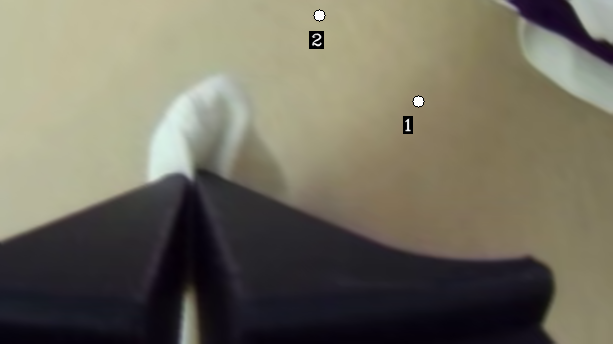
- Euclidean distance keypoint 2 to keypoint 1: 0.073 meters
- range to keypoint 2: 0.271 meters
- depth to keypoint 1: 0.247 meters
